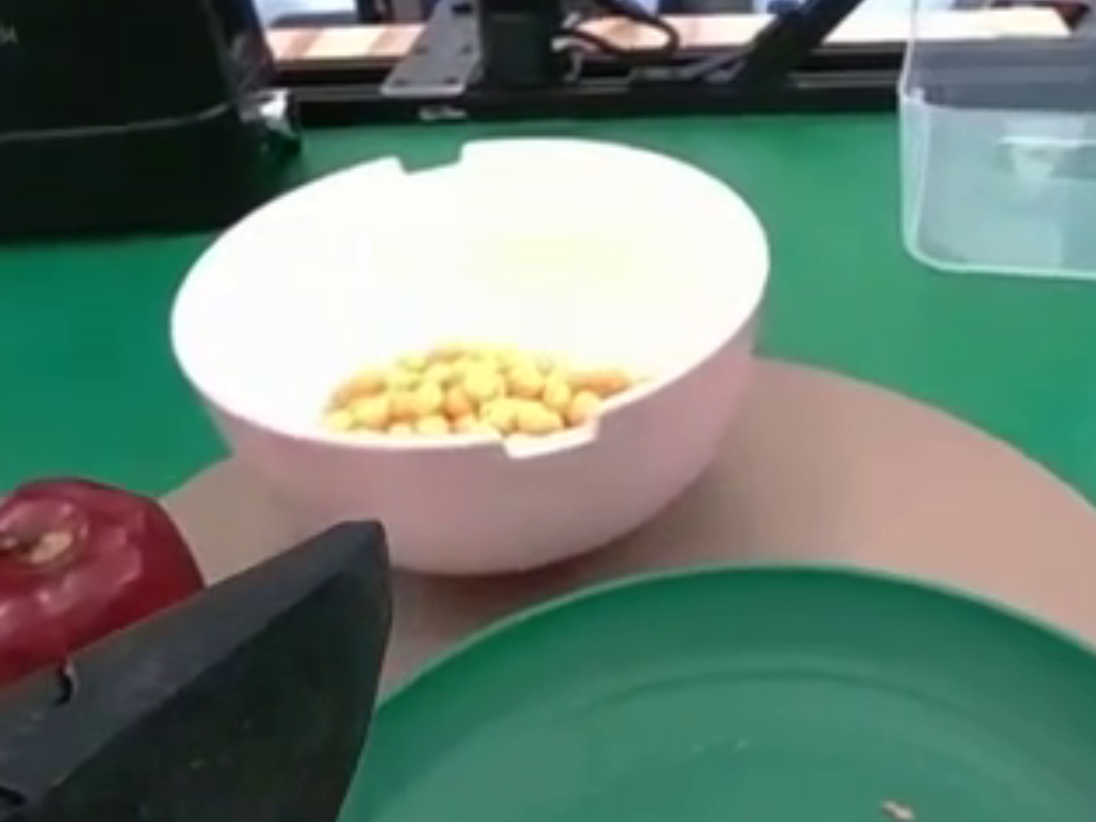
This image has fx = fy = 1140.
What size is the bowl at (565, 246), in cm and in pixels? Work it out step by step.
Actual span ~ 16.4 cm
Opposite edges: (176, 356), (751, 356)
Apparent span = 751 - 176 = 575 px
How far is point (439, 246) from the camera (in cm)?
43.1
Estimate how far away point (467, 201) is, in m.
0.43
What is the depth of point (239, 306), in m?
0.37
